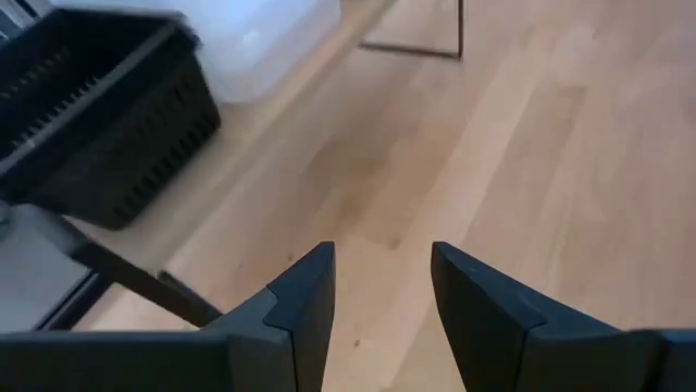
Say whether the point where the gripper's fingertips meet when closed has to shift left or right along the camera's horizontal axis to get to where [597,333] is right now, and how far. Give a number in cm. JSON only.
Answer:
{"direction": "right", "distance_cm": 2.8}

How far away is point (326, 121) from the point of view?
0.45 metres

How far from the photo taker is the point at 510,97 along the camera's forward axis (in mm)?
392

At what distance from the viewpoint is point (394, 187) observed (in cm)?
35.7

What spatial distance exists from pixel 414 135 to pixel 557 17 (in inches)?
10.43

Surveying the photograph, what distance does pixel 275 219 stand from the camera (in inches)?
14.59

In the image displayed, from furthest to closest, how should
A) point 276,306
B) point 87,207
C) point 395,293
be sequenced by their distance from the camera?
point 395,293
point 87,207
point 276,306

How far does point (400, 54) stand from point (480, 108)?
159mm

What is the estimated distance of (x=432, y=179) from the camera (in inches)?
13.86

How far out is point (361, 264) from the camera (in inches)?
12.44

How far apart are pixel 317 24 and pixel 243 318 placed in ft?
0.79

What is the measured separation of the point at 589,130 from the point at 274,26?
0.31 m

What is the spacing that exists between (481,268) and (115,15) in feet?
0.78

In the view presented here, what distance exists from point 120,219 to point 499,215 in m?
0.28

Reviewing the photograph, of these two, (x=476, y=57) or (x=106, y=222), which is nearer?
(x=106, y=222)

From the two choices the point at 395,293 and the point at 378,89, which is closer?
the point at 395,293

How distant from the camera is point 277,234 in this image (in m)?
0.36

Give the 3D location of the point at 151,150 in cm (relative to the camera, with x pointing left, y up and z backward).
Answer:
(10.3, 2.5, -18.0)

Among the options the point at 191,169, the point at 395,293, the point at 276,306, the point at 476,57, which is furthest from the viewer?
the point at 476,57

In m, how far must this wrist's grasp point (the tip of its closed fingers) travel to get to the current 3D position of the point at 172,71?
0.14

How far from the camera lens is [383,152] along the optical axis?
15.34 inches

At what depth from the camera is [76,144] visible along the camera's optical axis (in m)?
0.15

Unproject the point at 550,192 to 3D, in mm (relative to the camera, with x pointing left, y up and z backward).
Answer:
(-178, 6, -312)

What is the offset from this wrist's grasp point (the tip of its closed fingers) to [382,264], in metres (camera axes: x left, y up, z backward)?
(-0.018, -0.038, -0.202)

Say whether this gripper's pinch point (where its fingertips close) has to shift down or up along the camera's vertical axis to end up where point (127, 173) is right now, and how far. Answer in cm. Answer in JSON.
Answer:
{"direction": "up", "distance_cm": 3.2}

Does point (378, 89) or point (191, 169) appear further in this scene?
point (378, 89)

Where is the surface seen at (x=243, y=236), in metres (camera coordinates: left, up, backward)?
(0.113, -0.040, -0.369)
